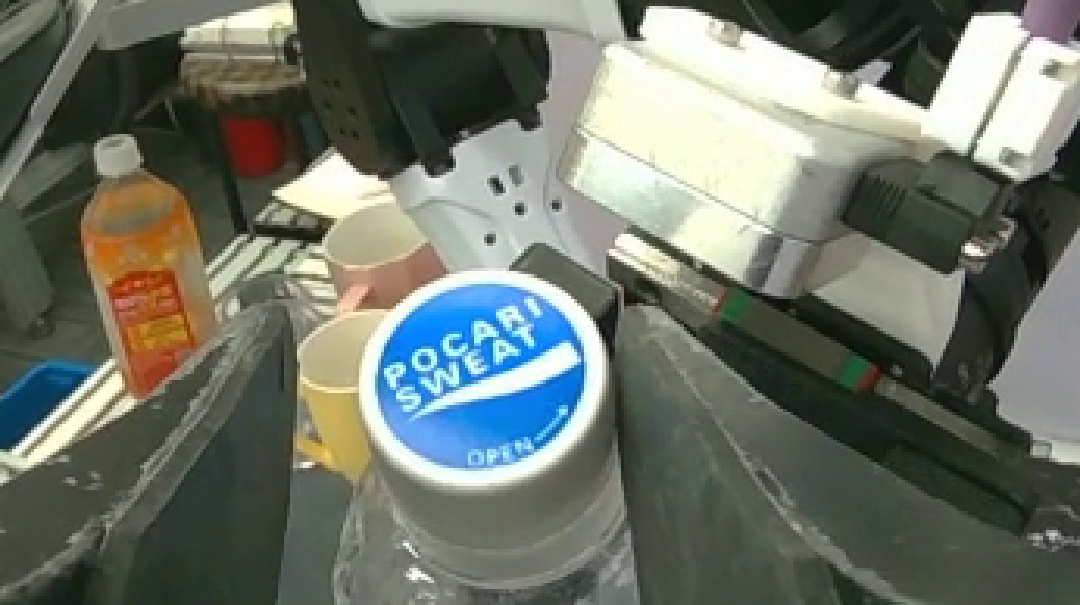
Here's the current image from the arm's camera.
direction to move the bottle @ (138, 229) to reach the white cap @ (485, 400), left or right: right
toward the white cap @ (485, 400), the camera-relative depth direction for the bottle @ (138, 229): closer
